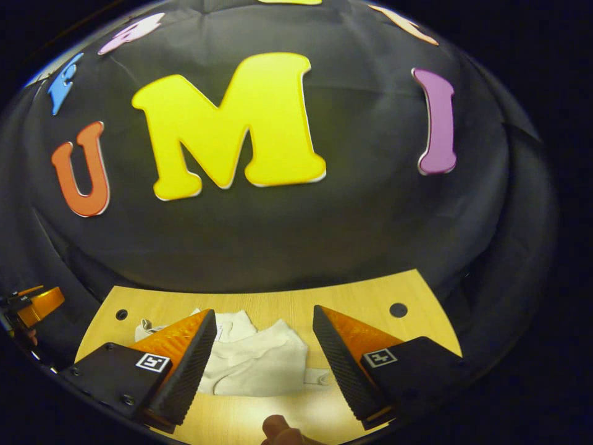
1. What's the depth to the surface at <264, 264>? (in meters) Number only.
0.528
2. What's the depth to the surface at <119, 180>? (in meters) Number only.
0.337
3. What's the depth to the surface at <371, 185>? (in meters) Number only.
0.454
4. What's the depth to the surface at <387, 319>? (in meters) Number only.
0.473
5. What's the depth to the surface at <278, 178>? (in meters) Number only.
0.408
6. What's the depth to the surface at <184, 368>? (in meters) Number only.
0.055
